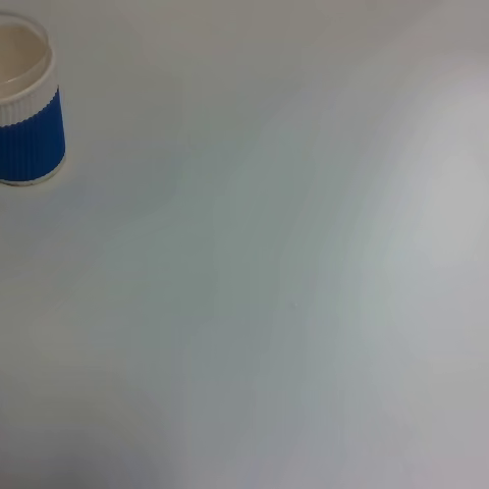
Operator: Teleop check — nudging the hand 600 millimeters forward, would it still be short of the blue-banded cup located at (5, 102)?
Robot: No.
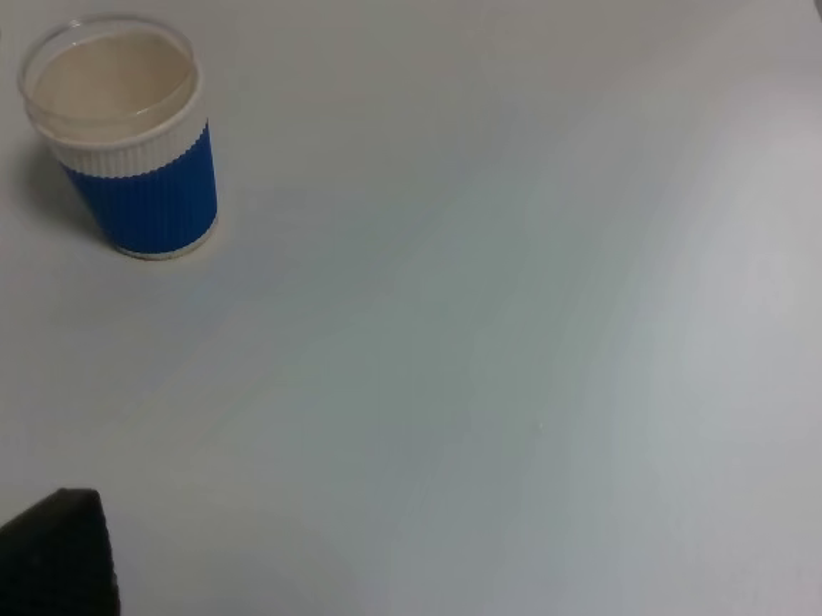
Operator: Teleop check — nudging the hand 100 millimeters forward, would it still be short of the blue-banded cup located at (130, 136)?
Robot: Yes.
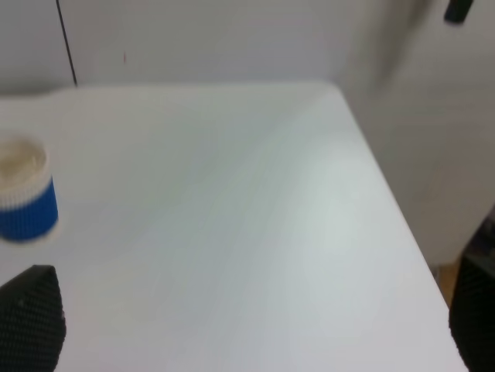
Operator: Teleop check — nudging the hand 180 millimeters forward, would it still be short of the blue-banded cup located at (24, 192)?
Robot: Yes.
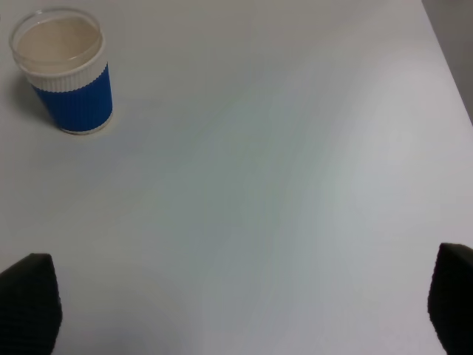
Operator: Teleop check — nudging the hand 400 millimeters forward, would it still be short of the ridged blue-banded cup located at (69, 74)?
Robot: No.
